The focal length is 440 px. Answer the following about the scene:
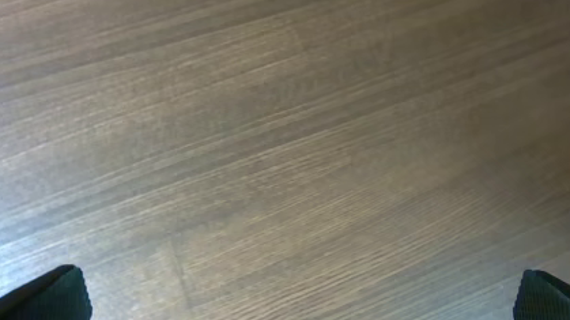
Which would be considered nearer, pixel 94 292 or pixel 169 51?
pixel 94 292

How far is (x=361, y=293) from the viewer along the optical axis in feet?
1.201

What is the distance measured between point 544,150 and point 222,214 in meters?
0.294

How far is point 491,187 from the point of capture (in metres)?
0.384

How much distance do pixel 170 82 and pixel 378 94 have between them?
0.187 m

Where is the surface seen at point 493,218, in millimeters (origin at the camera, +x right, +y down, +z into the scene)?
(181, 51, 379)

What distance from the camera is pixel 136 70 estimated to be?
0.393m

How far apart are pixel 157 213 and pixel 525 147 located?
329 mm

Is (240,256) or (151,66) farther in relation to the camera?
(151,66)

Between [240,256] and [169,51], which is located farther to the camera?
[169,51]

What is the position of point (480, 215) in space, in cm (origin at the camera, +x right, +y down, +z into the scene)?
(17.0, 4.8, 38.0)

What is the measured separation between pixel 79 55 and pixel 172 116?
0.101 m

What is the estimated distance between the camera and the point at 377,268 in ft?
1.213

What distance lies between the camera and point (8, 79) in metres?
0.387

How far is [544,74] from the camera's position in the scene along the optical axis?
0.404 m

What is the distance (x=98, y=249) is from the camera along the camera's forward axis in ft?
1.202

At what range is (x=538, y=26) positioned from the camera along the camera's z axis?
0.413 m

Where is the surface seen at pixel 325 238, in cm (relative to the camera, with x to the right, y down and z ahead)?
(3.4, 6.5, 37.3)

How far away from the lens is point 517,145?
0.392 meters

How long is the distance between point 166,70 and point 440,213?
0.888 ft

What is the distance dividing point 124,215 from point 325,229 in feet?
0.546
